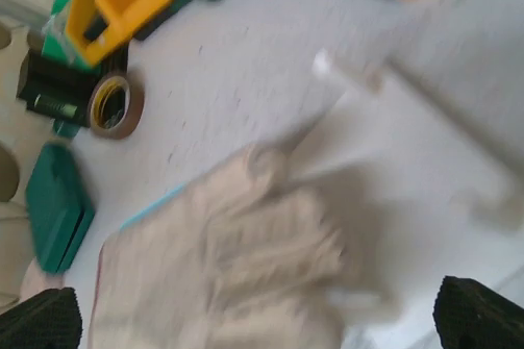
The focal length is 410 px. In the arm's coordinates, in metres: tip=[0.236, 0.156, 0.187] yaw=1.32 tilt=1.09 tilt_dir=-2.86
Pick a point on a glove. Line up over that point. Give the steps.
Glove: pixel (228, 268)
Spot straight below the gripper: (490, 320)
Gap right in the picture ≈ -0.121 m
Gap up in the picture ≈ 0.032 m
Picture right, in the arm's axes = (cos(yaw), sin(yaw)) = (cos(1.32), sin(1.32)) = (0.248, 0.969)
Picture up, in the arm's axes = (-sin(yaw), cos(yaw)) = (-0.969, 0.248)
Move = gap right × picture right + gap up × picture up = -0.121 × (0.248, 0.969) + 0.032 × (-0.969, 0.248) = (-0.061, -0.109) m
Target = tip + move = (0.236, 0.156) + (-0.061, -0.109) = (0.175, 0.047) m
Length of the move = √((-0.061)² + (-0.109)²) = 0.125 m
Already lined up (within 0.02 m)? 0.125 ≥ 0.02, so no
